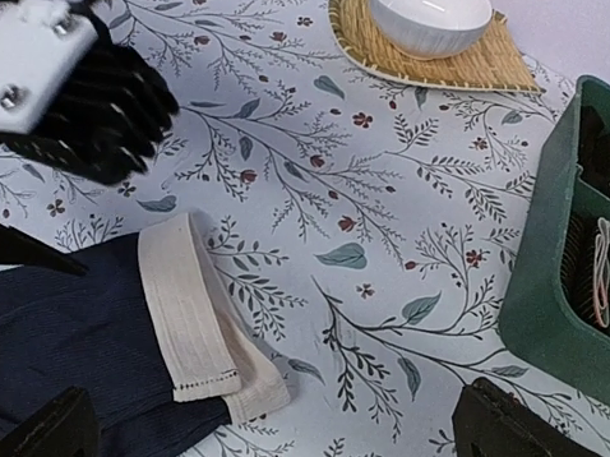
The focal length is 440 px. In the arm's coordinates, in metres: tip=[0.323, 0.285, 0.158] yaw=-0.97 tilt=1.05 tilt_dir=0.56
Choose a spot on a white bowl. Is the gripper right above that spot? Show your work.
White bowl: at (426, 7)
Spot straight below the gripper: (260, 436)
Error right in the picture ≈ 0.166 m
Error up in the picture ≈ 0.357 m
Picture right, in the arm's axes = (cos(yaw), sin(yaw)) = (cos(-0.97), sin(-0.97)) = (0.565, -0.825)
Picture up, in the arm's axes = (-sin(yaw), cos(yaw)) = (0.825, 0.565)
Move = error right × picture right + error up × picture up = 0.166 × (0.565, -0.825) + 0.357 × (0.825, 0.565) = (0.388, 0.065) m
Goal = tip + move = (0.323, 0.285) + (0.388, 0.065) = (0.711, 0.350) m
Length of the move = √(0.388² + 0.065²) = 0.393 m
Lined up (within 0.02 m)? 0.393 ≥ 0.02, so no
